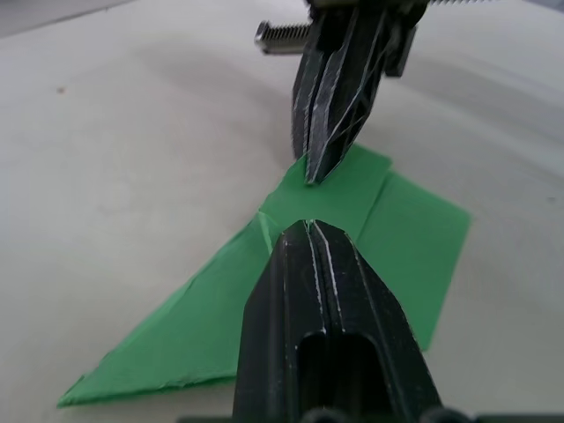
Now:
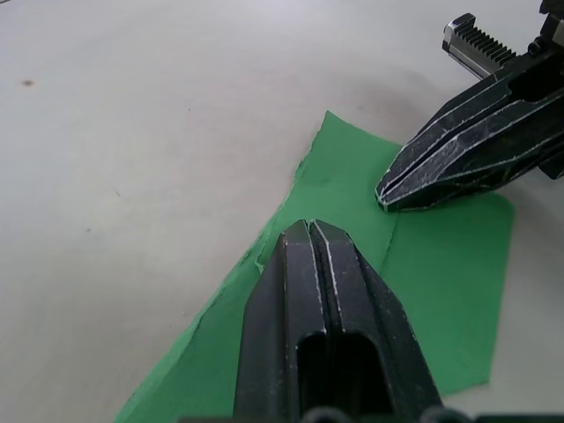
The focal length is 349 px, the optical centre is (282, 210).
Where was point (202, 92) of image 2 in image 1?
[205, 116]
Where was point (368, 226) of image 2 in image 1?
hidden
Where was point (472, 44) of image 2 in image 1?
moved
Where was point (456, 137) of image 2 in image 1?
moved
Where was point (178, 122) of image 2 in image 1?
[182, 141]
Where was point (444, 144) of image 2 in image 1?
moved
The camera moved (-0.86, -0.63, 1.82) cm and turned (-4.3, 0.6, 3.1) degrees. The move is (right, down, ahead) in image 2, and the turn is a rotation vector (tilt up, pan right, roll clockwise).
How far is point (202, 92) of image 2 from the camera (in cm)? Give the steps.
In image 1: (205, 116)
Lens distortion: small
Without the rotation = (205, 116) rotated by (4.3, -0.6, -3.1) degrees = (194, 92)
Shift in x = 194 - 202 = -8 px, too small to triangulate
Depth by eye ~ 16.7 cm
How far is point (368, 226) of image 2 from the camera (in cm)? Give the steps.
In image 1: hidden, so can't triangulate
Depth by eye ~ 11.9 cm
